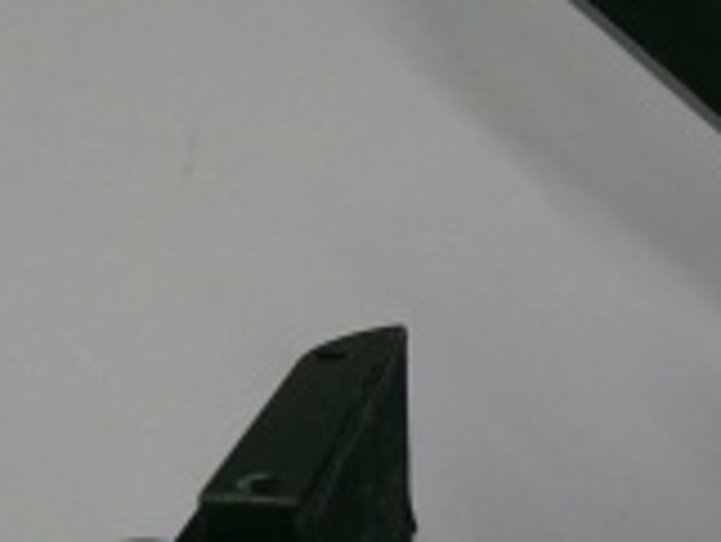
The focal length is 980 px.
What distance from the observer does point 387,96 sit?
0.248 meters

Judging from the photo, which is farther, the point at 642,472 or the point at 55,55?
the point at 55,55

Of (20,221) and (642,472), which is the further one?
(20,221)

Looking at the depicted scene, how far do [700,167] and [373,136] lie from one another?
0.257 feet

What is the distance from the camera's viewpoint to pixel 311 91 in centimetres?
25.2

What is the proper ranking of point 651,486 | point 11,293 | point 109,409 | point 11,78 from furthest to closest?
point 11,78 > point 11,293 > point 109,409 > point 651,486

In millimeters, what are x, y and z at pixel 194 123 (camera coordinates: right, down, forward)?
(-38, -36, 250)

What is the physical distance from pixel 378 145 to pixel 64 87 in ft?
0.275

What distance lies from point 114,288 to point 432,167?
0.074m

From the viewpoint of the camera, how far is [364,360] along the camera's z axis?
94 mm

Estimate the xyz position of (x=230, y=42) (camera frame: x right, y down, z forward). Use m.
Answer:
(-0.032, -0.059, 0.269)

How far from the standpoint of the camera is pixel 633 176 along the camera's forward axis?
220mm

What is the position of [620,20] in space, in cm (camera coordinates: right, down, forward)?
(6.8, -6.6, 24.9)

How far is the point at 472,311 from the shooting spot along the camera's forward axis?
0.662 feet

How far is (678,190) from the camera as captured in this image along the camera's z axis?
21.5cm

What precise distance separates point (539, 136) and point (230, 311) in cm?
8.3

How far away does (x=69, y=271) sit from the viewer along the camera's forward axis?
224mm

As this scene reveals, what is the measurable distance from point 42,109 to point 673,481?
17.9 cm

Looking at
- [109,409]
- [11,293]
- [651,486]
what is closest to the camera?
[651,486]

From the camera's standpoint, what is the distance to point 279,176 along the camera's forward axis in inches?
9.23

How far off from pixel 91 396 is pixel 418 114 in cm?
10.0

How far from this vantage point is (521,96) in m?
0.242

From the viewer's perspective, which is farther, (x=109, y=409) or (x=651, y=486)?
(x=109, y=409)
